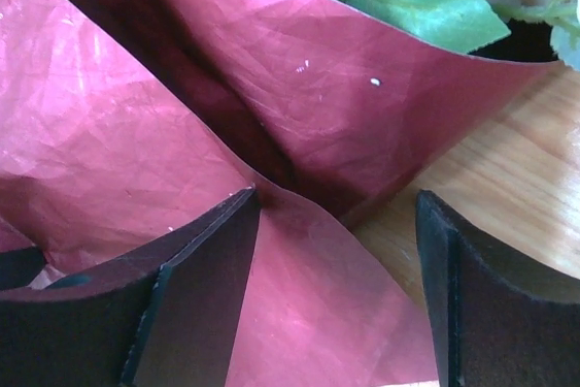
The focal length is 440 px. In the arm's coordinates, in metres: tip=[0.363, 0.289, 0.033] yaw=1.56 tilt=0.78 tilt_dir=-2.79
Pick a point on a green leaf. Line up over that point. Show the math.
Green leaf: pixel (439, 8)
Spot straight below the gripper: (334, 201)
Offset right in the image ≈ 0.037 m
Offset up in the image ≈ 0.056 m
Image right, in the arm's axes = (cos(yaw), sin(yaw)) = (cos(1.56), sin(1.56)) = (0.011, 1.000)
Image up, in the arm's axes = (-sin(yaw), cos(yaw)) = (-1.000, 0.011)
Move = offset right · image right + offset up · image up = 0.037 · (0.011, 1.000) + 0.056 · (-1.000, 0.011) = (-0.056, 0.038) m
Target = tip + move = (0.363, 0.289) + (-0.056, 0.038) = (0.307, 0.327) m
Length of the move = √((-0.056)² + 0.038²) = 0.068 m
Lined up before the move (within 0.02 m)? 0.068 ≥ 0.02, so no
